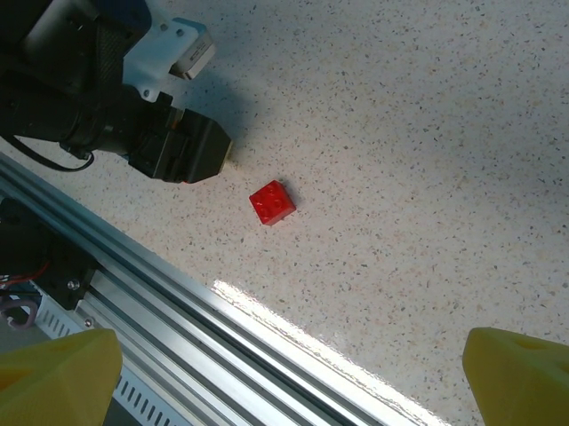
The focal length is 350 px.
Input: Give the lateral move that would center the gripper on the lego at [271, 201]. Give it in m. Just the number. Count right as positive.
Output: -0.016
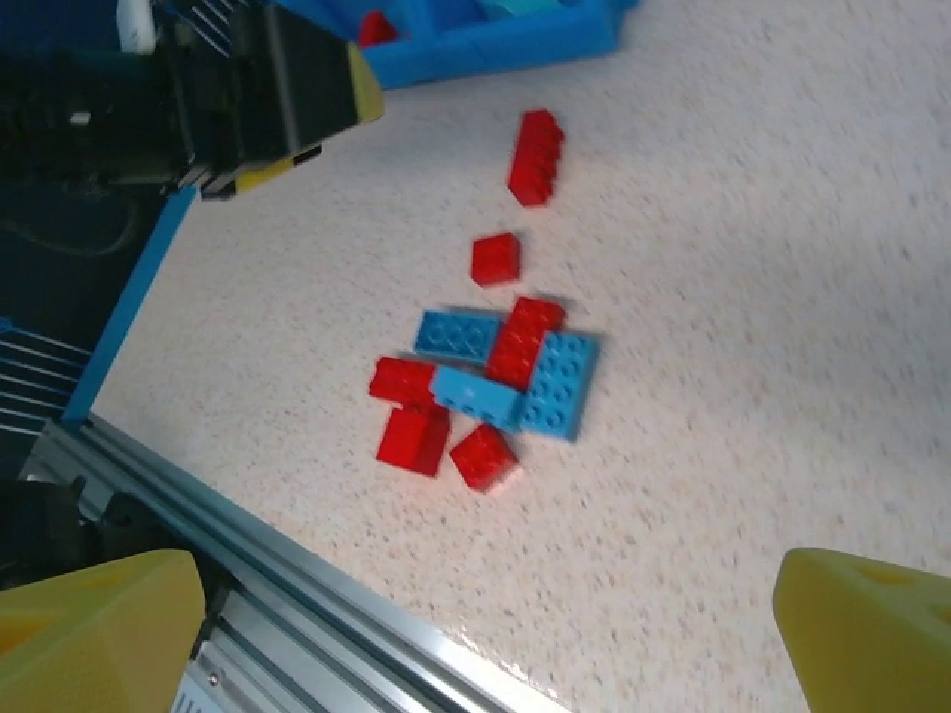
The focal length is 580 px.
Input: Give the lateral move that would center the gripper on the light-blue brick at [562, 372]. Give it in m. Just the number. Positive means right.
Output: 0.049
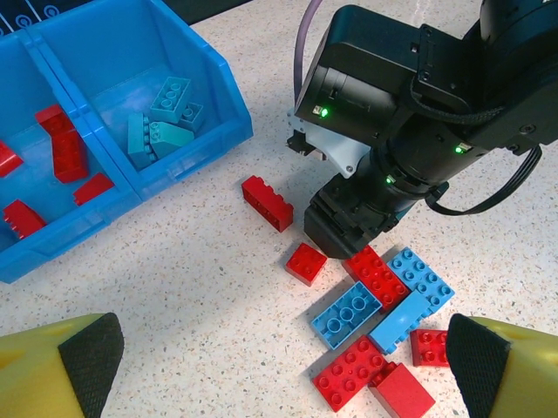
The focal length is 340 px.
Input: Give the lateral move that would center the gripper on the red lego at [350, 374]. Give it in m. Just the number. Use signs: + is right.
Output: 0.059
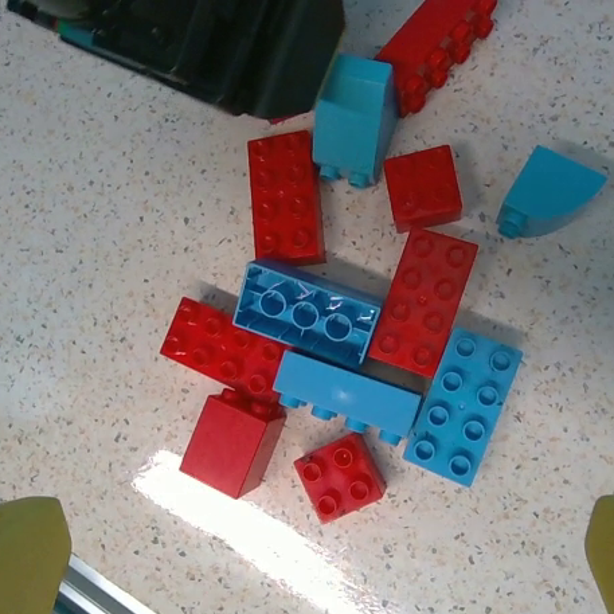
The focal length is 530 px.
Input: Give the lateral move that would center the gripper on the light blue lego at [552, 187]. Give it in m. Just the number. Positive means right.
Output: 0.096
